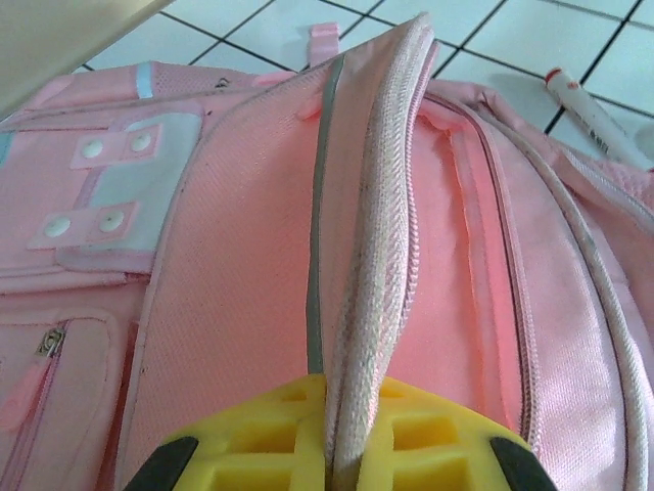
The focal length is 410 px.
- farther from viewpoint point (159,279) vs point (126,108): point (126,108)
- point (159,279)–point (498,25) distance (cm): 36.1
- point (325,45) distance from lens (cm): 36.8
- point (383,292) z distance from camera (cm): 7.3
